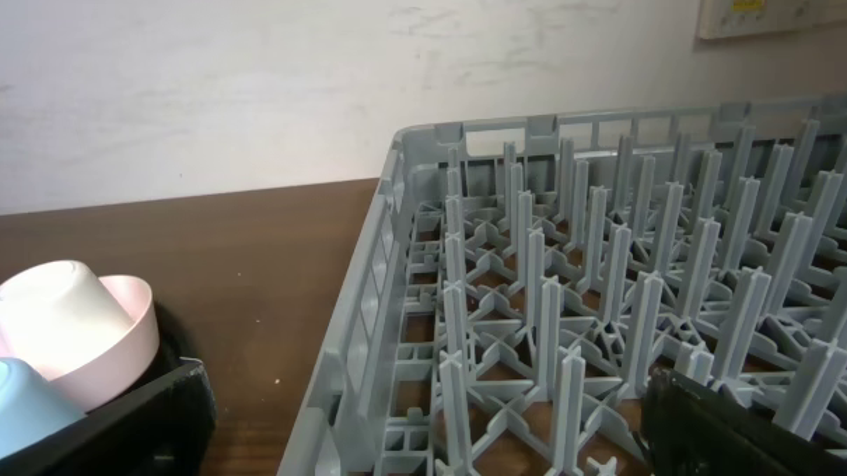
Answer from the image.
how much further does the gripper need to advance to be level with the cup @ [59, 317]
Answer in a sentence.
Depth-wise, along the approach, the cup @ [59, 317] lies in front of the fingers by 0.170m.
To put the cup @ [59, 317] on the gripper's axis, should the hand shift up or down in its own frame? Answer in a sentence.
In the gripper's own frame, the vertical direction toward the cup @ [59, 317] is down.
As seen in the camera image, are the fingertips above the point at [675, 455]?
Yes.
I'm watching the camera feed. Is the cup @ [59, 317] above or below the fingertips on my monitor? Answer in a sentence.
The cup @ [59, 317] appears above the fingertips in the image.
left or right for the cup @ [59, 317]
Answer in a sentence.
The side of the gripper that the cup @ [59, 317] is on is the left.
